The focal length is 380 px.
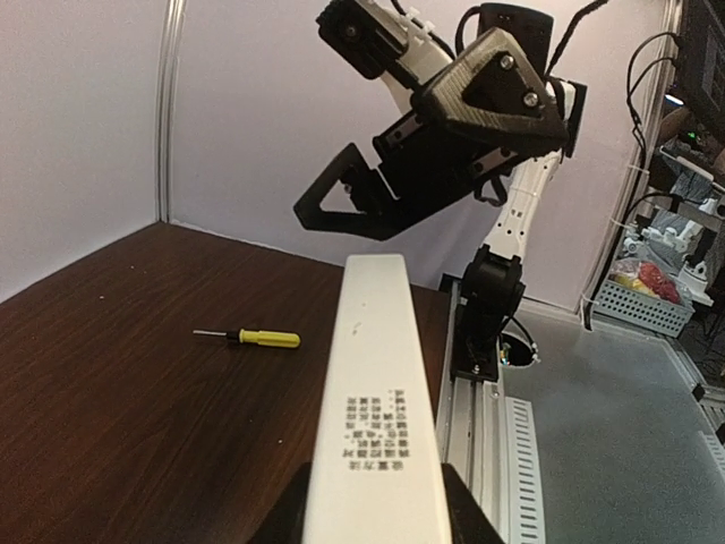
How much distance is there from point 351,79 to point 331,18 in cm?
52.6

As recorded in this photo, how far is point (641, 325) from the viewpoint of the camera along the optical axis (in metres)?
0.713

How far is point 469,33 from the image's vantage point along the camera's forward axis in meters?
0.553

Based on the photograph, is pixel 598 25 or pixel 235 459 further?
pixel 598 25

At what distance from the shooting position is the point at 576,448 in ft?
1.308

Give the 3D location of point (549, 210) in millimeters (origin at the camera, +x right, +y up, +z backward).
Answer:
(339, 138, -666)

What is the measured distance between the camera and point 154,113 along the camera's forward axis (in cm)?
74.3

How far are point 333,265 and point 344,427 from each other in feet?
2.225

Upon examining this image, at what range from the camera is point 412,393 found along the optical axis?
3.83 inches

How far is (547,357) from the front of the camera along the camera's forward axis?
0.572m

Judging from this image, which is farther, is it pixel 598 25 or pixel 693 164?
pixel 598 25

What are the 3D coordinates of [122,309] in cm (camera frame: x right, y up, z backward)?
(-38.3, -4.2, -50.2)

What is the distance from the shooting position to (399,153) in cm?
23.1

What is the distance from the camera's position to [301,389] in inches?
17.36

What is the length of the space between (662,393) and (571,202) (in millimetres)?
391

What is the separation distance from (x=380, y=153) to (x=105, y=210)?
735 millimetres
